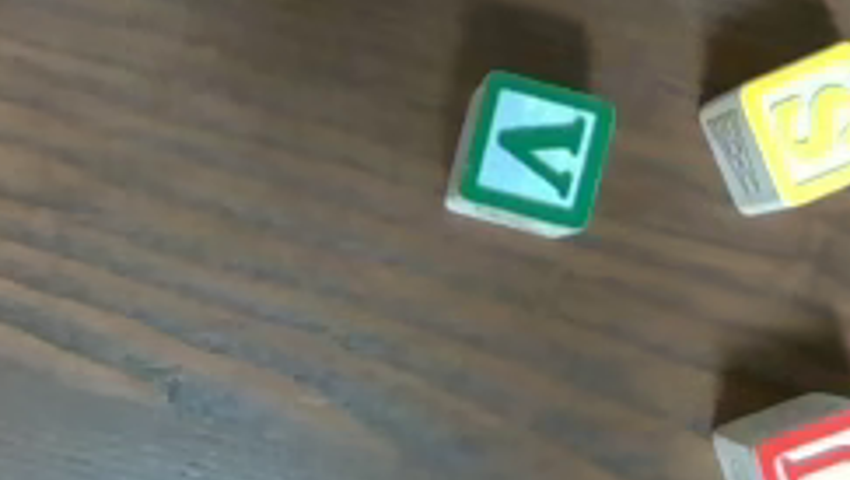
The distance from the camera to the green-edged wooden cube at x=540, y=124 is 25.7 cm.
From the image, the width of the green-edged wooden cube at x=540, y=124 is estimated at 3.2 cm.
